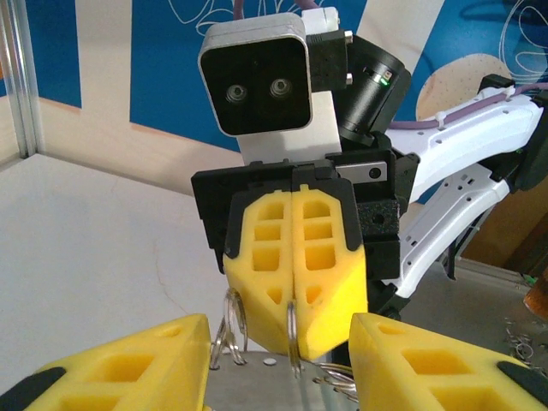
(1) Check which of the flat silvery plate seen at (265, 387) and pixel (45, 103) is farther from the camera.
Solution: pixel (45, 103)
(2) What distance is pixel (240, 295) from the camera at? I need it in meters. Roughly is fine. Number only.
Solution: 0.12
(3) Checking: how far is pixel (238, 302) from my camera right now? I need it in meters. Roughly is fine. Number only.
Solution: 0.11
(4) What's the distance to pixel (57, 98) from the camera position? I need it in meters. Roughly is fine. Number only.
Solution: 0.74
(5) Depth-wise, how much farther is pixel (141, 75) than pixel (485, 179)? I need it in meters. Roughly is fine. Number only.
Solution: 0.28
